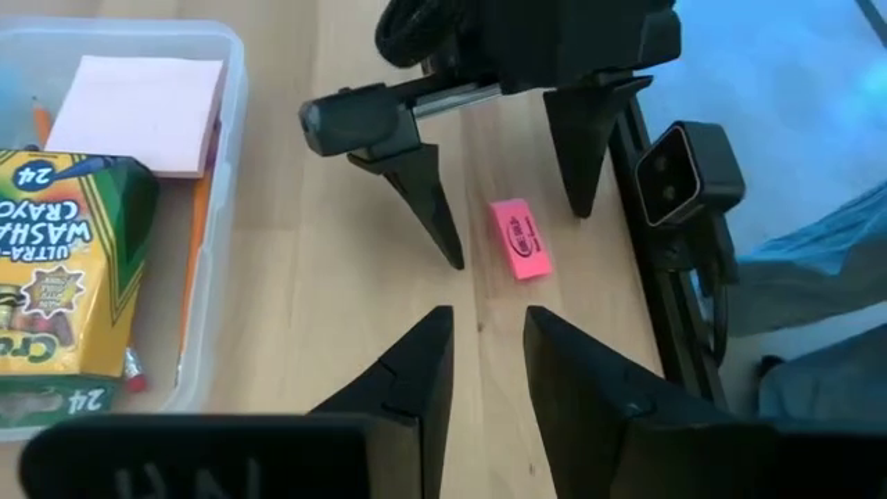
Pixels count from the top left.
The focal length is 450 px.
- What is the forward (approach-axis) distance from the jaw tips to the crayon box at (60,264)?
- ~7.1 cm.
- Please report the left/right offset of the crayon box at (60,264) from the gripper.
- Left 16.7 cm.
